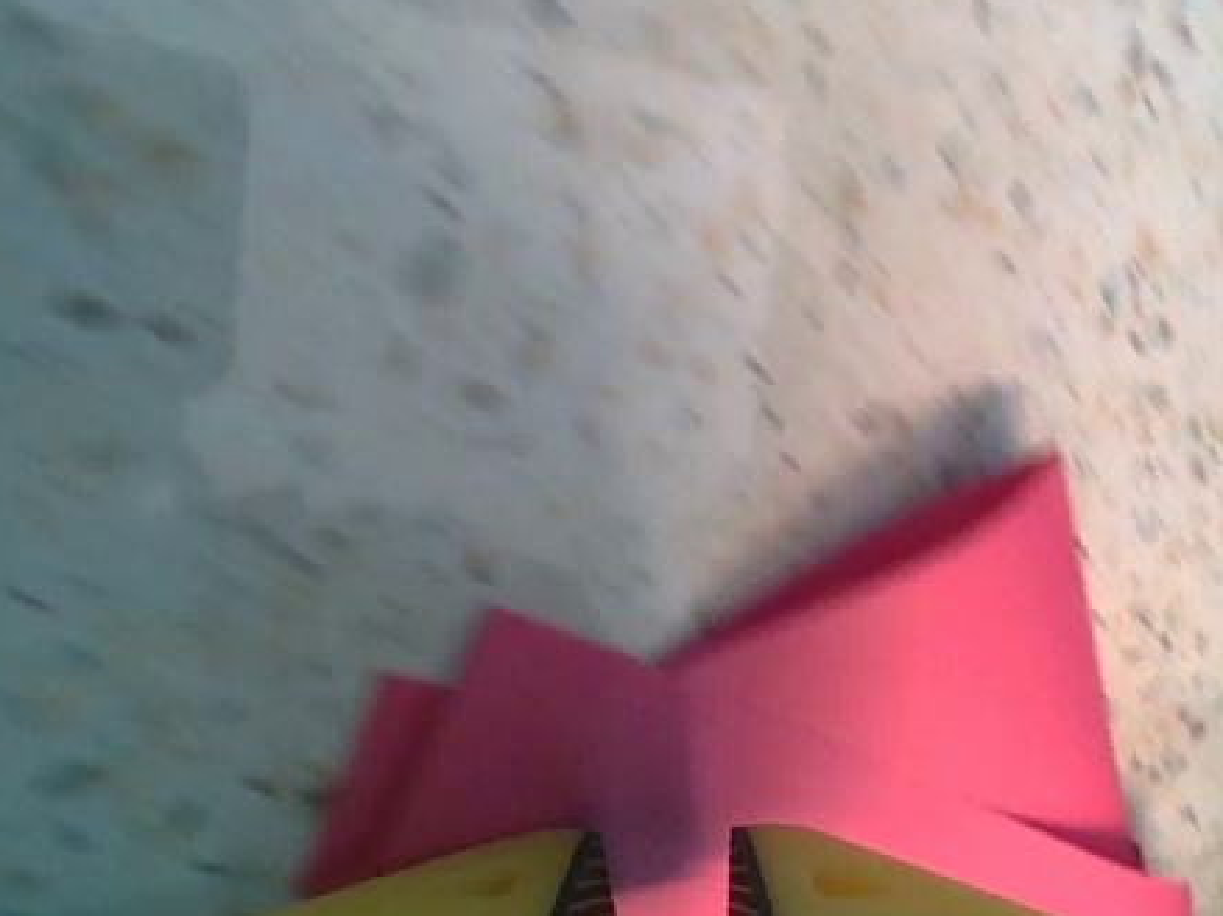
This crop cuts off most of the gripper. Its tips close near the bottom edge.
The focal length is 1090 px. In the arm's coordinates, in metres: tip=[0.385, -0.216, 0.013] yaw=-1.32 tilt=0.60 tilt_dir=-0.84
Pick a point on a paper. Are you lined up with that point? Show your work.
Paper: pixel (903, 705)
Going straight down, the gripper lands at: (644, 858)
Gap right in the picture ≈ 0.028 m
Gap up in the picture ≈ 0.009 m
Picture right, in the arm's axes = (cos(yaw), sin(yaw)) = (cos(-1.32), sin(-1.32)) = (0.248, -0.969)
Picture up, in the arm's axes = (-sin(yaw), cos(yaw)) = (0.969, 0.248)
Move = gap right * picture right + gap up * picture up = 0.028 * (0.248, -0.969) + 0.009 * (0.969, 0.248) = (0.016, -0.025) m
Target = tip + move = (0.385, -0.216) + (0.016, -0.025) = (0.401, -0.241) m
Distance to move = sqrt(0.016^2 + (-0.025)^2) = 0.030 m
Lined up (within 0.02 m)? 0.030 >= 0.02, so no
